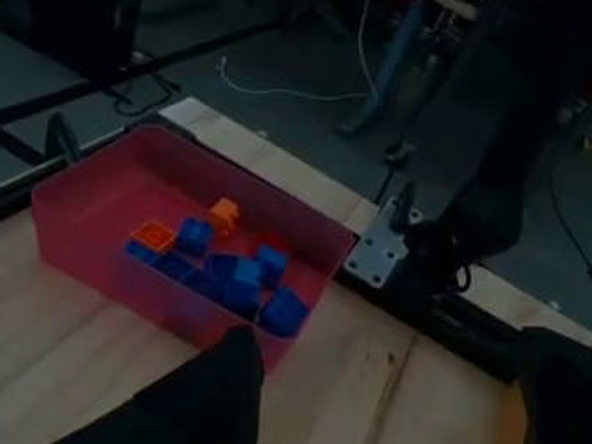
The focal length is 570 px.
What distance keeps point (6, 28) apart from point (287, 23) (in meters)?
1.737

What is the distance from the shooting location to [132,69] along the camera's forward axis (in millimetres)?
2583

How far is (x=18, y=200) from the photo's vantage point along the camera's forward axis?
556 mm

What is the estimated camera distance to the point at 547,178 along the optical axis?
3.310 meters

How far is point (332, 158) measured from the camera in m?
2.589

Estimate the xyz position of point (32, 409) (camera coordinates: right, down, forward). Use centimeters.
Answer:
(-18.7, 13.5, 41.4)

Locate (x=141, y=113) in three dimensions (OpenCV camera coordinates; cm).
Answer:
(-60.7, -42.8, 234.7)

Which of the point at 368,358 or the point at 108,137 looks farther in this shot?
the point at 108,137

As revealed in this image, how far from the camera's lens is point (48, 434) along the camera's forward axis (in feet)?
1.321

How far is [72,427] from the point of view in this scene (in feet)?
1.353

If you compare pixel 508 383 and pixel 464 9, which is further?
pixel 464 9

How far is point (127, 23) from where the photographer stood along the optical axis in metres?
2.371

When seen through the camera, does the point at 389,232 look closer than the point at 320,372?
No

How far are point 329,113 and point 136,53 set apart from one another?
0.945 metres

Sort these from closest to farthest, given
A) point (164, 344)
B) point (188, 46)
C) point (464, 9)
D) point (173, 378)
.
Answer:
point (173, 378) < point (164, 344) < point (464, 9) < point (188, 46)

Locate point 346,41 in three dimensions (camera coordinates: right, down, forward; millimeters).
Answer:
(342, -1182, 3791)

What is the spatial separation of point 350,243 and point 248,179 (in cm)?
12.8

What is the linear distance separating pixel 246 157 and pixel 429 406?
394 millimetres

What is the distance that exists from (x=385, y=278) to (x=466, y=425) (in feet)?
0.587

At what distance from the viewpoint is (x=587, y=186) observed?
3411 millimetres

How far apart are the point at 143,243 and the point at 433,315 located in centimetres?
30.8

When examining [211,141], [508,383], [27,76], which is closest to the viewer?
[508,383]

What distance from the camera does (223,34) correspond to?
323.1cm
